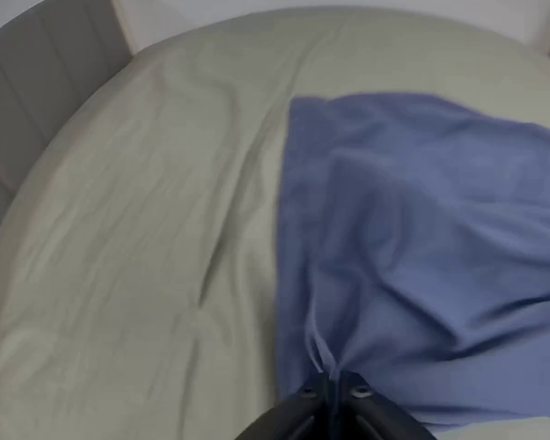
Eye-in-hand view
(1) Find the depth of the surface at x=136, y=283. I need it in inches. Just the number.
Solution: 6.9
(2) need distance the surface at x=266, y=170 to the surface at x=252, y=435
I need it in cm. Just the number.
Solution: 18.4
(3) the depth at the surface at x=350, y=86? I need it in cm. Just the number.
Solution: 28.1
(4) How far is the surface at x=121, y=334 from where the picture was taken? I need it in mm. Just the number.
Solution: 154
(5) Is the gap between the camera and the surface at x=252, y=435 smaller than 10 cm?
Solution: yes
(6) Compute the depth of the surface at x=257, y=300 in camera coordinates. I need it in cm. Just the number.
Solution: 14.8
